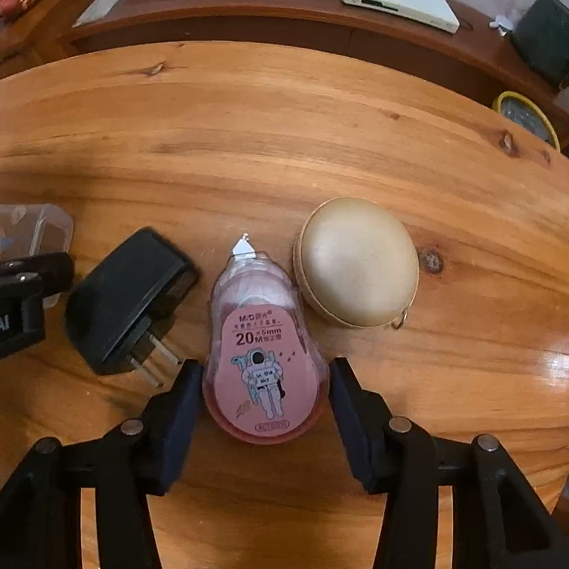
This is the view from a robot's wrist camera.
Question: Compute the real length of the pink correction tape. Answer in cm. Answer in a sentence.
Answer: Along its longest axis, the pink correction tape measures 6.5 centimetres.

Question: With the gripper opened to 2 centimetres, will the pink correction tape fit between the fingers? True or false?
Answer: false

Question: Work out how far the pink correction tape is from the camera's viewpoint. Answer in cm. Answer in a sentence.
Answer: The distance from the camera to the pink correction tape is 10.0 centimetres.

